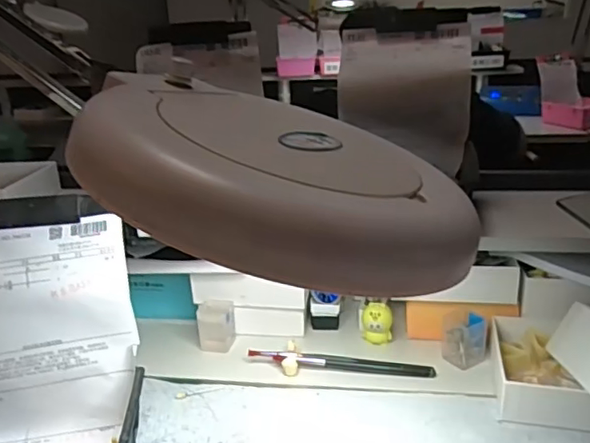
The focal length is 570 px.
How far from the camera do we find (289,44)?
2.312 m

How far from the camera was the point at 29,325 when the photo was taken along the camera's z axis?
1.600 feet

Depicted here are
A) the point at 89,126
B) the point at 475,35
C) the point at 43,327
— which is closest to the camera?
the point at 89,126

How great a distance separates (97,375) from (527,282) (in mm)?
437

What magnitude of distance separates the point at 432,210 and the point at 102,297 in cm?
32.0

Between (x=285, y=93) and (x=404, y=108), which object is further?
(x=285, y=93)

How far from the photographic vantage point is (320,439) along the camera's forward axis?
493 mm

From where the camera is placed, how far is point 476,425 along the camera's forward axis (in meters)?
0.499

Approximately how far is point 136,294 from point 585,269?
1.668 feet

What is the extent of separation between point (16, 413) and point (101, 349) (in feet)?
0.309

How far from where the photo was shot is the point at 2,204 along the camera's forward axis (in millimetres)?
491

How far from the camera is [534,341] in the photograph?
1.907 ft

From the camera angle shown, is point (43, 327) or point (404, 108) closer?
point (43, 327)

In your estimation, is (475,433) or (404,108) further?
(404,108)

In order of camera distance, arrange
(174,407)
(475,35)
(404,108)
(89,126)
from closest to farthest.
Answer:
1. (89,126)
2. (174,407)
3. (404,108)
4. (475,35)

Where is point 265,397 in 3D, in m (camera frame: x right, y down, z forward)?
(-0.029, 0.173, 0.560)

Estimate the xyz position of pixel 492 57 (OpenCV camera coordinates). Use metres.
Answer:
(0.712, -0.591, 2.049)

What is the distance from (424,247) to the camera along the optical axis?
270 mm

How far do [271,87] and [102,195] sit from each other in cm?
208.3

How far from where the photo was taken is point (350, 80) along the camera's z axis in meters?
0.656

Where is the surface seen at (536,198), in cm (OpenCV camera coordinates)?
(27.6, -2.6, 65.1)

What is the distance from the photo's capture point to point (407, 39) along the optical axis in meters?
0.667

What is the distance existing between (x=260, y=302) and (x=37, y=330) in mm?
238
